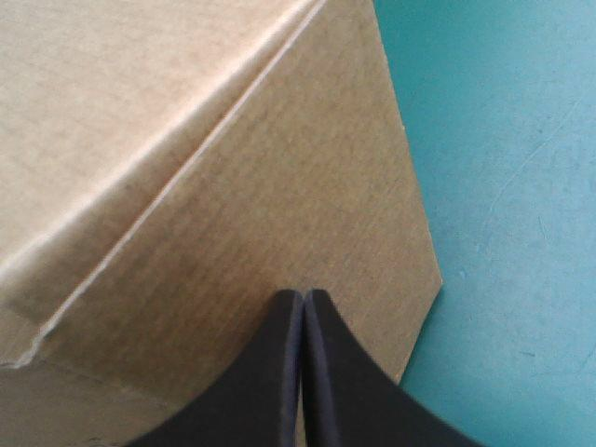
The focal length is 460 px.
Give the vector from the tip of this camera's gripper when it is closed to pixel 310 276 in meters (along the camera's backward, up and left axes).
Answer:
(-0.007, 0.011, -0.002)

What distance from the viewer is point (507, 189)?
256mm

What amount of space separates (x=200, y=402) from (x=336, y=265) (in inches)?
2.98

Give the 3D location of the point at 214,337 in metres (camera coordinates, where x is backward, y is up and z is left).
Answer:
(-0.104, -0.031, 0.019)

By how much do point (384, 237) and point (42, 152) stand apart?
112 mm

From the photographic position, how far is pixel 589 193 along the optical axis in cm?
23.9

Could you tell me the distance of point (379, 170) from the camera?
0.457ft

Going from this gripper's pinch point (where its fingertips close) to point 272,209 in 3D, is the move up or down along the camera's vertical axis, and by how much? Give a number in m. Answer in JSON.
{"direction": "up", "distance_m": 0.031}

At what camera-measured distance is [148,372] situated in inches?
3.57

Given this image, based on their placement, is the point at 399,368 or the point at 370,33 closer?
the point at 370,33

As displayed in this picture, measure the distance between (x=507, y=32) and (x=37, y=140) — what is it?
0.291 meters

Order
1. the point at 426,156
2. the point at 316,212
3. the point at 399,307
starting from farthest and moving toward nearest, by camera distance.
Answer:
the point at 426,156
the point at 399,307
the point at 316,212

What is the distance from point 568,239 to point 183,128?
223mm

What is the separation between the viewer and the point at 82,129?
0.081 m

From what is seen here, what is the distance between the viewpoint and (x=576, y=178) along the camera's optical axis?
9.59 inches

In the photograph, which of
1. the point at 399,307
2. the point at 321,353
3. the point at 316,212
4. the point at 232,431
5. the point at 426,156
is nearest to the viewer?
the point at 232,431

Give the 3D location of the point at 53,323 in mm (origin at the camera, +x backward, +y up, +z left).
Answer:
(-71, -19, 37)

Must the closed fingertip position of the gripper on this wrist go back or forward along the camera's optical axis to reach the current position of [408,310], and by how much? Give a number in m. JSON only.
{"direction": "forward", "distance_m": 0.093}

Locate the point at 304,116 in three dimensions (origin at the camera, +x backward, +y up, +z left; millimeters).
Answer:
(-100, 19, -2)

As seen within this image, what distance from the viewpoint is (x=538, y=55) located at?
278 millimetres

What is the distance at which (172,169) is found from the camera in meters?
0.078

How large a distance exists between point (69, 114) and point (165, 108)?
21 millimetres

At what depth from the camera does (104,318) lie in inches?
3.07

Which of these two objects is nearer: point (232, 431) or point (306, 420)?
point (232, 431)

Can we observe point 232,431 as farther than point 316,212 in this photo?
No

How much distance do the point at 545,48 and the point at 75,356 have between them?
0.298m

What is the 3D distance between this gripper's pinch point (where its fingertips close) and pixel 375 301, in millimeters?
63
